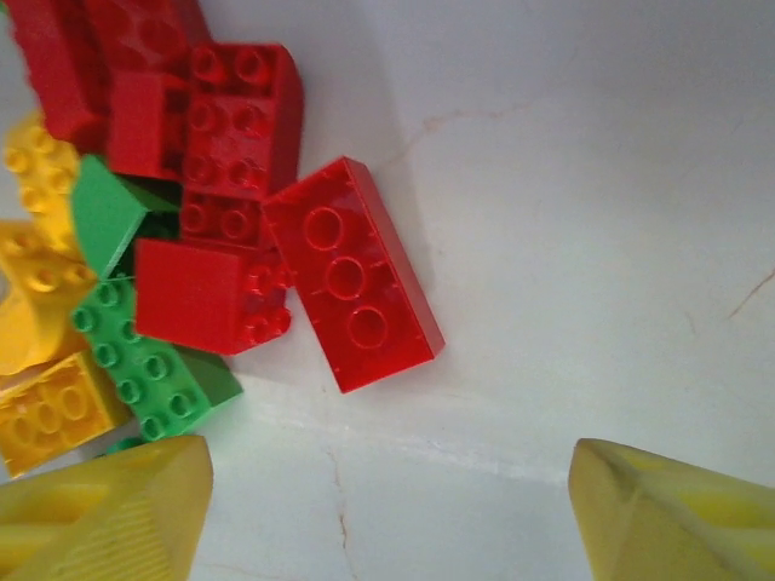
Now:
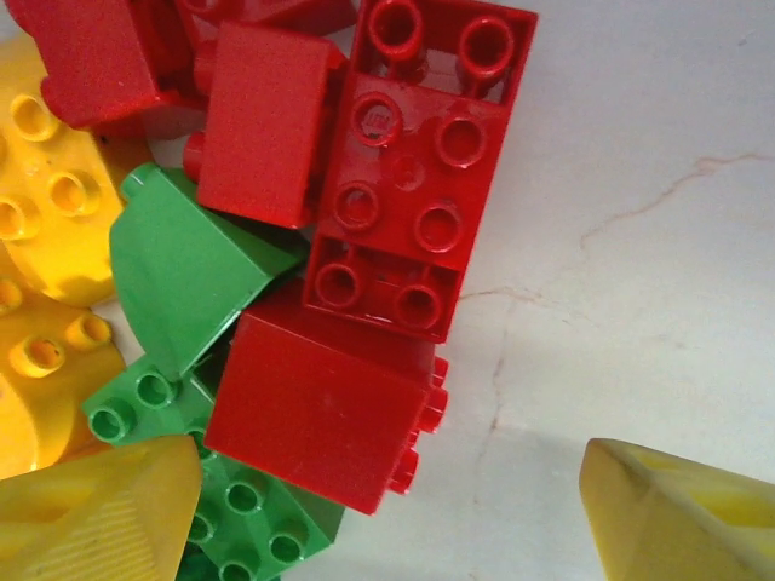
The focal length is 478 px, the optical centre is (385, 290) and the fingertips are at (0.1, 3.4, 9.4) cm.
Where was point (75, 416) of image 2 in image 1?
[65, 319]
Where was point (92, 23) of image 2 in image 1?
[59, 81]
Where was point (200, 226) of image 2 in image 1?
[112, 185]
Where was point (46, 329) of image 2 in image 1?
[51, 267]
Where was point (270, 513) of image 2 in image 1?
[172, 381]
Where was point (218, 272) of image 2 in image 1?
[121, 210]
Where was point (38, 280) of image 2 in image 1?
[48, 238]
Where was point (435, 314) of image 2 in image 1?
[245, 228]
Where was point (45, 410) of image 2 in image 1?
[45, 312]
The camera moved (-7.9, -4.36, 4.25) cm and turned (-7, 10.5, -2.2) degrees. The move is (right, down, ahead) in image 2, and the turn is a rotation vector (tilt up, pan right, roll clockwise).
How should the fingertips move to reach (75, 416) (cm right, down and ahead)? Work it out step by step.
In image 1: (65, 319)
Lens distortion: small
With the camera's turn undone = (65, 319) rotated by (7, -10.5, 2.2) degrees = (-82, 244)
Parallax in y = 244 − 416 = -172 px
Pixels from centre = 244 − 290 = -46 px
Depth = (focal length × move down − pixels from centre × move ahead) ÷ parallax = (478 × (-4.36) − (-46) × 4.25) ÷ (-172) = (-2084.08 − (-195.5)) ÷ (-172) = -1888.58 ÷ (-172) = 11.0 cm
Right of the camera = (x − centre x) × depth ÷ focal length = (75 − 385) × 11.0 ÷ 478 = -7.1 cm
Down from the camera = (y − centre y) × depth ÷ focal length = (416 − 290) × 11.0 ÷ 478 = 2.9 cm
Offset = (right, down, depth) − fingertips = (-7.1, 2.9, 11.0) − (0.1, 3.4, 9.4) = (-7.2, -0.5, 1.6) cm
Is that point where the fingertips would close? no
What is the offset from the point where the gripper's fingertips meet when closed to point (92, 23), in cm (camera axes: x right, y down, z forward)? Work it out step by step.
In image 1: (59, 81)
Lens distortion: small
With the camera's turn undone = (59, 81) rotated by (7, -10.5, 2.2) degrees = (-110, -55)
Parallax in x = -110 − 92 = -202 px
Pixels from centre = -110 − 385 = -495 px
Depth = (focal length × move right − pixels from centre × move ahead) ÷ parallax = (478 × (-7.9) − (-495) × 4.25) ÷ (-202) = (-3776.2 − (-2103.75)) ÷ (-202) = -1672.45 ÷ (-202) = 8.3 cm
Right of the camera = (x − centre x) × depth ÷ focal length = (92 − 385) × 8.3 ÷ 478 = -5.1 cm
Down from the camera = (y − centre y) × depth ÷ focal length = (23 − 290) × 8.3 ÷ 478 = -4.6 cm
Offset = (right, down, depth) − fingertips = (-5.1, -4.6, 8.3) − (0.1, 3.4, 9.4) = (-5.2, -8.0, -1.1) cm
Is that point where the fingertips would close? no
